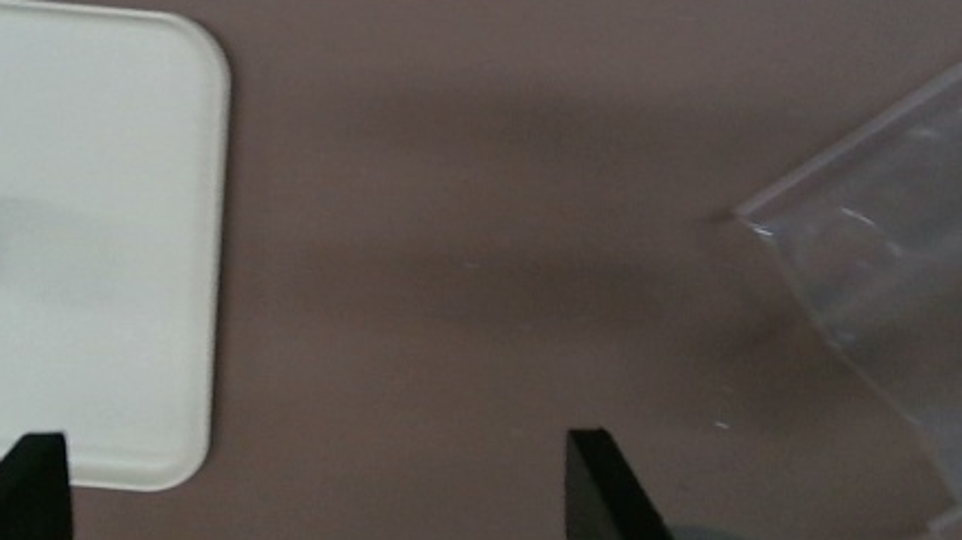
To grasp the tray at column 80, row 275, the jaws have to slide left.
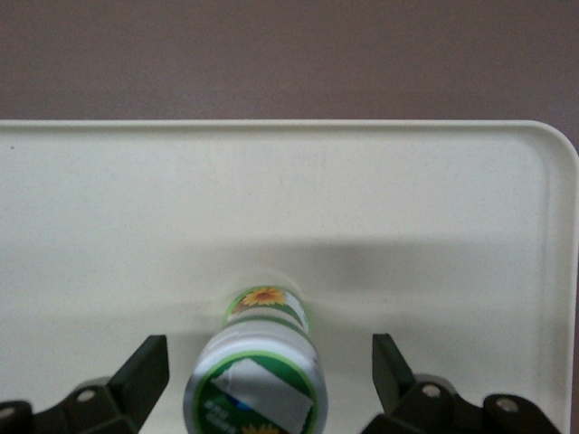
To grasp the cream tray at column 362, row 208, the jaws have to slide right.
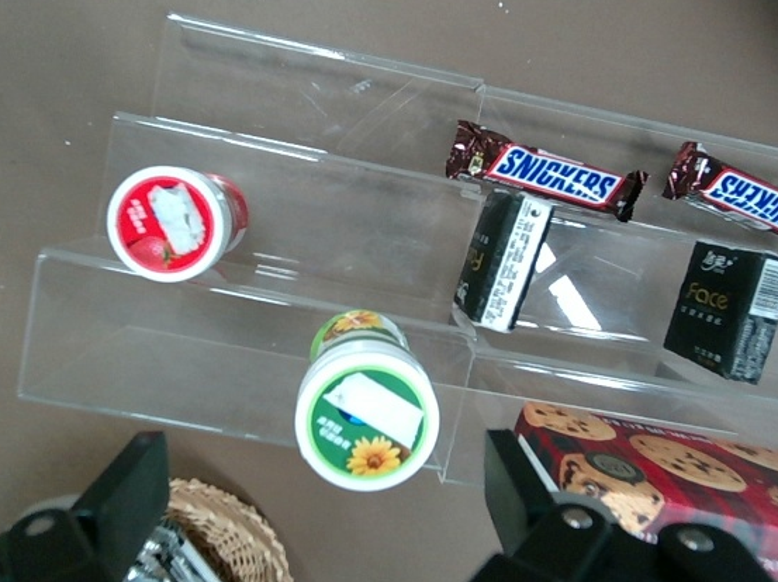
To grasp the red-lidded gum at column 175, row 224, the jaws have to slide left.
